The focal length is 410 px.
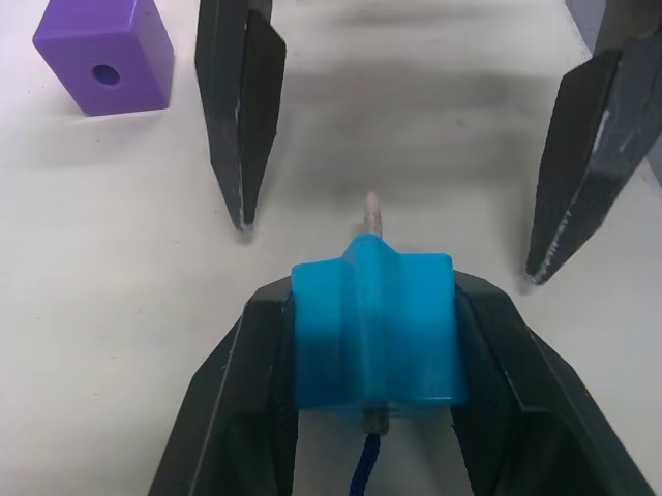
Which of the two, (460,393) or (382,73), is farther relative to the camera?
(382,73)

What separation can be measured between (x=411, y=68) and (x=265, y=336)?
0.115 meters

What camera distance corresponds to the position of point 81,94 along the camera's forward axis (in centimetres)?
13.3

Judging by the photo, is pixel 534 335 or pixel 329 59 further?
pixel 329 59

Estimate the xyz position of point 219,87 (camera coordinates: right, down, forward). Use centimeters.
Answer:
(-2.4, -3.5, 9.0)

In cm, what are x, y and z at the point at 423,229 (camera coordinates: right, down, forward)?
(2.5, -0.5, 11.1)

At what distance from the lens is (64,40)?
0.385 ft

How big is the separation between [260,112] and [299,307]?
5.0cm

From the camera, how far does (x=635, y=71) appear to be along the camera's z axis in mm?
76

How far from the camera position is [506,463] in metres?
0.062

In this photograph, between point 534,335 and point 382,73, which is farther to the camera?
point 382,73

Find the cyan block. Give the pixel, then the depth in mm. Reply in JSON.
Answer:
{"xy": [375, 334], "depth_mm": 71}

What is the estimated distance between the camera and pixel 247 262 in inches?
4.35

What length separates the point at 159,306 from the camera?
0.348 feet

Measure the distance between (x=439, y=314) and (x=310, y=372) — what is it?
0.085 feet

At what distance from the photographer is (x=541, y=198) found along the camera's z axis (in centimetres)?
9.3

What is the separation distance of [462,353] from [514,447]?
0.055 feet

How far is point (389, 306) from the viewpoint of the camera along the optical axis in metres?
0.074
